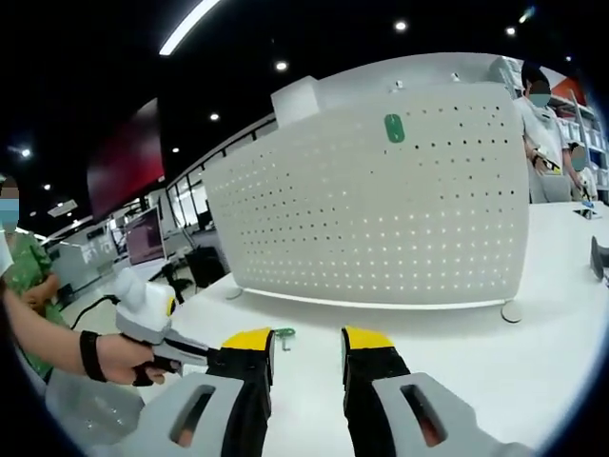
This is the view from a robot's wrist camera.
I want to know how far the green hook at (x=284, y=333) is from the camera. I need it in centimetres. -> approximately 34.5 cm
What depth does the camera see the pegboard at (x=381, y=219) at in centimetres? -> approximately 30.7 cm
Give me the range from the camera to pixel (x=347, y=330). I need it in centimetres. -> approximately 9.9 cm
Please compute the straight-line distance between the green hook at (x=284, y=333) and the pegboard at (x=381, y=219). I need it in centimetres. -> approximately 26.8 cm
Does pixel (x=237, y=159) lie beyond 20 cm of the camera? -> yes
how far away is pixel (x=456, y=208) from pixel (x=147, y=307)
I need it in centimetres. -> approximately 41.5 cm
So how far is pixel (x=321, y=82) from pixel (x=237, y=159) in centimetres? -> approximately 292.0 cm
